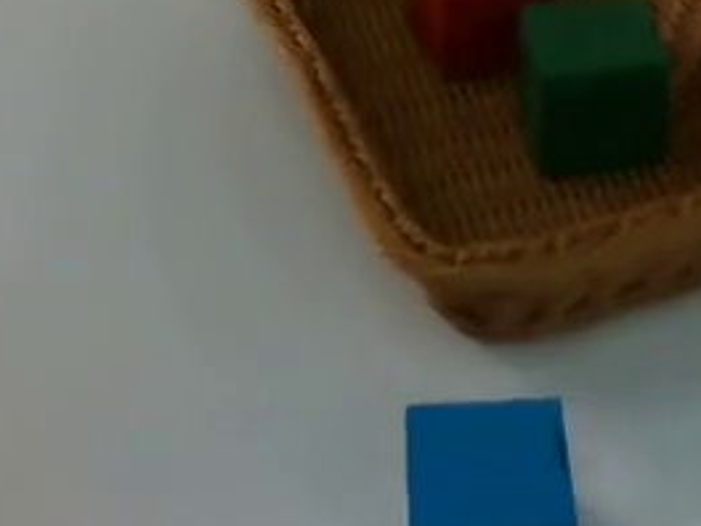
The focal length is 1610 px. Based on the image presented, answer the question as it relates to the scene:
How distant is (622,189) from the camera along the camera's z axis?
0.62m

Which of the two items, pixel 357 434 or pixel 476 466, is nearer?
pixel 476 466

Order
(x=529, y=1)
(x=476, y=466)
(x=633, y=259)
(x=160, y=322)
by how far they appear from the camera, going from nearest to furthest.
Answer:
(x=476, y=466) → (x=633, y=259) → (x=160, y=322) → (x=529, y=1)

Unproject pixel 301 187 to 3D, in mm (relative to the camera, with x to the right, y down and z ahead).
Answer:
(-20, -30, 646)

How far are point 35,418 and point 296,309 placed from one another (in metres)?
0.10

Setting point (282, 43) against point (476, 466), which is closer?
point (476, 466)

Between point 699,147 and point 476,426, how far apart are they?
0.659 ft

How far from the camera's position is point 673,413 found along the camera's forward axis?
1.793 ft

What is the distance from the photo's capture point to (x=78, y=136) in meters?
0.68

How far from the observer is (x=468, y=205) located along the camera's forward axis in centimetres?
61.6

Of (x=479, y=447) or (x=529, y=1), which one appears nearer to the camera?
(x=479, y=447)

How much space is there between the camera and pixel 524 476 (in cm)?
46.9

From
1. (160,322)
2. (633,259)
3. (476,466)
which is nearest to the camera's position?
(476,466)

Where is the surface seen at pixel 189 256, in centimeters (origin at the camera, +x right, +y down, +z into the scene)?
(-6.1, -0.3, 62.1)

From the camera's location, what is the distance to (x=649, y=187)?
0.62 meters

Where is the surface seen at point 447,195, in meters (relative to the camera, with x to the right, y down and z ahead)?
(0.037, -0.026, 0.620)

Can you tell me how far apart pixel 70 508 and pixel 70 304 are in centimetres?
9.6

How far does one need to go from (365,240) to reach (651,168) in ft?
0.38

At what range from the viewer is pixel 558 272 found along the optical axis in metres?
0.52

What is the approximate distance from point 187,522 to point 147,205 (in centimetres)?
15.9

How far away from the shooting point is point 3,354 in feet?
1.93

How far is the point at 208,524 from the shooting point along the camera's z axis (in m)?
0.53

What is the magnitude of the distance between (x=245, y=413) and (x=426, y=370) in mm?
65
